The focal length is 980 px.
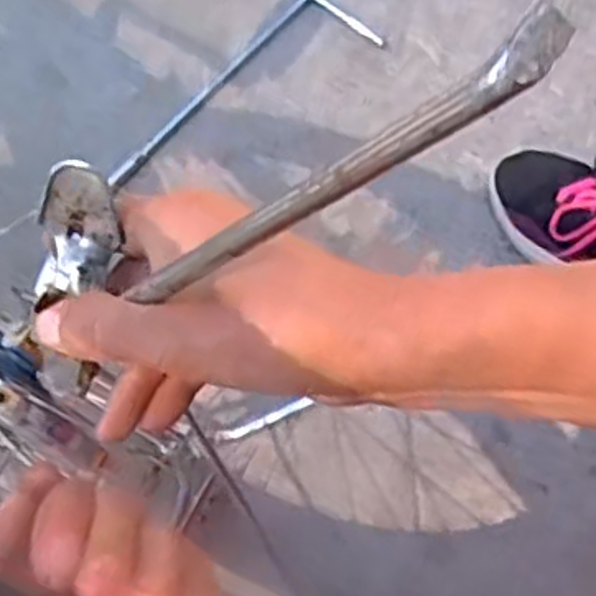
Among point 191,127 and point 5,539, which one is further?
point 191,127

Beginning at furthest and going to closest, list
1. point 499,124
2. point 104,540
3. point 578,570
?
point 499,124
point 578,570
point 104,540

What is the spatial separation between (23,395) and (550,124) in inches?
25.98

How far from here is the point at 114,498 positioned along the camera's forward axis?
1.051ft

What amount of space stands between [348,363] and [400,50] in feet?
2.275

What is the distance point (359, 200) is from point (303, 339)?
1.921 ft

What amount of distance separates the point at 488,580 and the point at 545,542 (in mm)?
57

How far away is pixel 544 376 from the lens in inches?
12.97

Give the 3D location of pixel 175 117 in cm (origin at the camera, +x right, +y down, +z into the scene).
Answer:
(-11.7, -17.2, 93.2)

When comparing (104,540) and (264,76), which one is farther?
(264,76)

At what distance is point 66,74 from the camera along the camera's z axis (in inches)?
37.90

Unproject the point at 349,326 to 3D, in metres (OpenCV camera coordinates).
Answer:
(0.017, 0.009, 0.317)

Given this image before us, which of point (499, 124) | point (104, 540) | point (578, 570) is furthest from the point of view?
point (499, 124)

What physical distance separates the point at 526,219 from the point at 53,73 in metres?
0.480

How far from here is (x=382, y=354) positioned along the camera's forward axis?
31.8 centimetres

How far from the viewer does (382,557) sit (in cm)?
78.9

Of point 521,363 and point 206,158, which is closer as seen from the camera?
point 521,363

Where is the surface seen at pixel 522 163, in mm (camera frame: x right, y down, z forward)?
(205, -122, 883)

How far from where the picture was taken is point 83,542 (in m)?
0.306

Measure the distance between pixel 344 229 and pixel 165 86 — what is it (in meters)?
0.236

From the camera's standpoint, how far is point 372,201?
880mm

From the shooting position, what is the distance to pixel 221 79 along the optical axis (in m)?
0.958

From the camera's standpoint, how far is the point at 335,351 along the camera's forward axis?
12.47 inches
